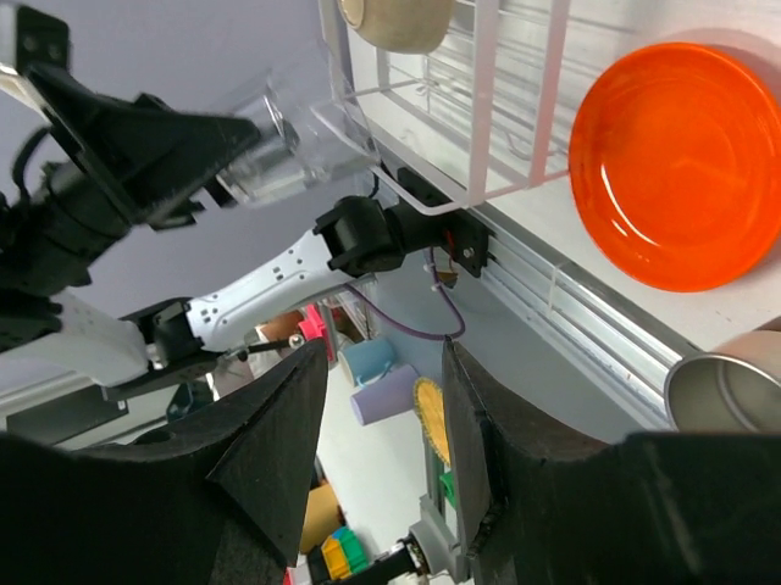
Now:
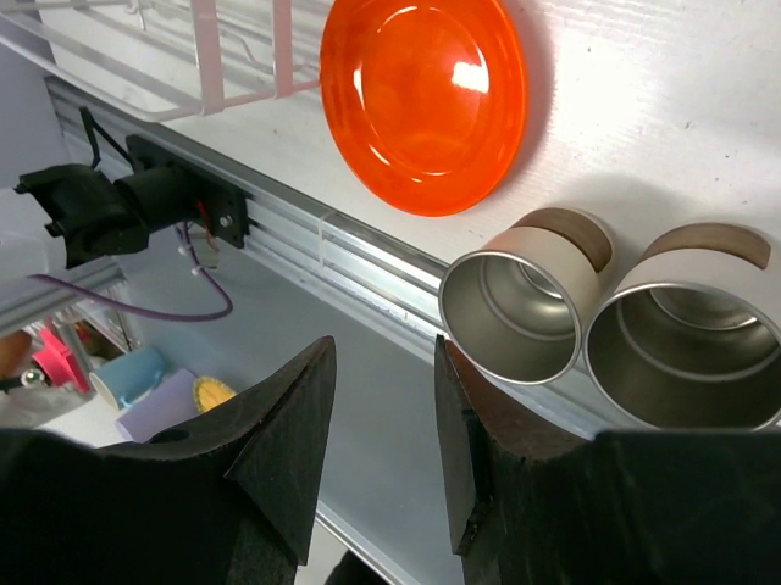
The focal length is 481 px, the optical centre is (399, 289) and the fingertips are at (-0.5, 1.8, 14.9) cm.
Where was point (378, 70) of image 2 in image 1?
[627, 158]
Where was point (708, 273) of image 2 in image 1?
out of view
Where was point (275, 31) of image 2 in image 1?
[536, 132]
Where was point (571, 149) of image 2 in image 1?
out of view
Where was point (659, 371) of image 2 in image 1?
out of view
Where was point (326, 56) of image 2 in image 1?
[577, 148]
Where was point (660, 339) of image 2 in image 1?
out of view
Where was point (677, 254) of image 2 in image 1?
out of view
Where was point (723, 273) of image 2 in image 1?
out of view
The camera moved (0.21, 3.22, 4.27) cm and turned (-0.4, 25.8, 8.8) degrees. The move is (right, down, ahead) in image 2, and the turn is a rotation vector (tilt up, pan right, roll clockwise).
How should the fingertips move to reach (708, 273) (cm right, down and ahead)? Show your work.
Same point in image 1: out of view, so can't triangulate
Estimated depth ≈ 18.6 cm
Right of the camera ≈ 12.1 cm
Down from the camera ≈ -0.6 cm
Offset = (right, down, depth) − fingertips = (12.1, -0.6, 18.6) − (-0.5, 1.8, 14.9) = (12.6, -2.4, 3.7) cm
Would closing now pinch that exact spot? no
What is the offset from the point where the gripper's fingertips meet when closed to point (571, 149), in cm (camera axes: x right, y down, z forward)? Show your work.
Same point in image 1: out of view, so can't triangulate
Estimated depth ≈ 26.4 cm
Right of the camera = (x − centre x) × depth ÷ focal length = (571 − 399) × 26.4 ÷ 481 = 9.4 cm
Down from the camera = (y − centre y) × depth ÷ focal length = (149 − 289) × 26.4 ÷ 481 = -7.7 cm
Offset = (right, down, depth) − fingertips = (9.4, -7.7, 26.4) − (-0.5, 1.8, 14.9) = (9.9, -9.5, 11.5) cm
Would closing now pinch that exact spot? no
